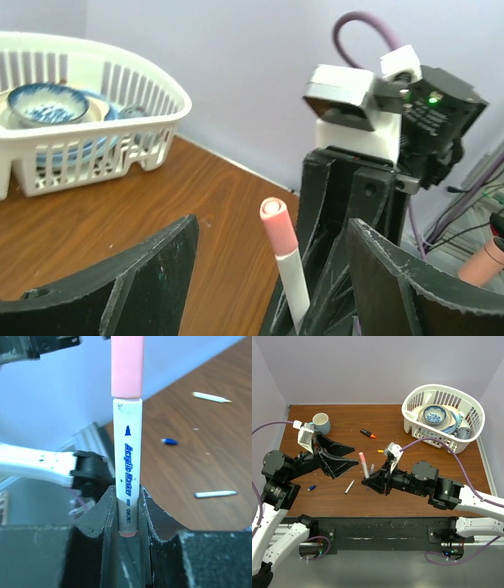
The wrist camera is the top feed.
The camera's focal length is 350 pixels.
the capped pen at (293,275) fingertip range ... 53 millimeters
